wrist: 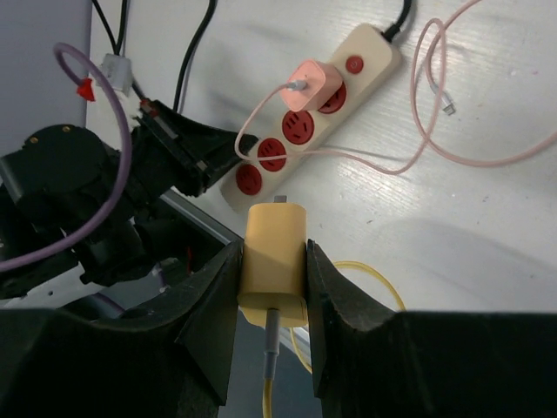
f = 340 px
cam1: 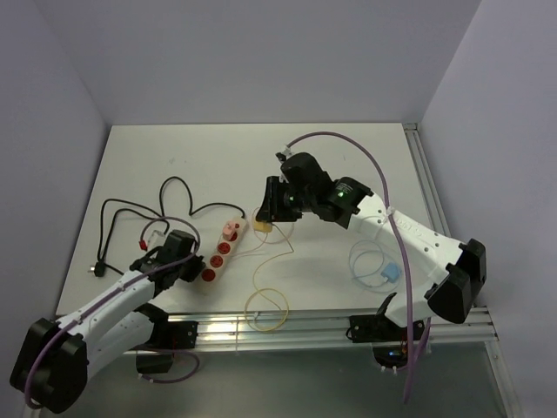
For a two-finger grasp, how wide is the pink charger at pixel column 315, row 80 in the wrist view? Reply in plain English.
It's about 0.05 m across.
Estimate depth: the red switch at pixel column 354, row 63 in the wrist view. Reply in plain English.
Around 0.30 m.
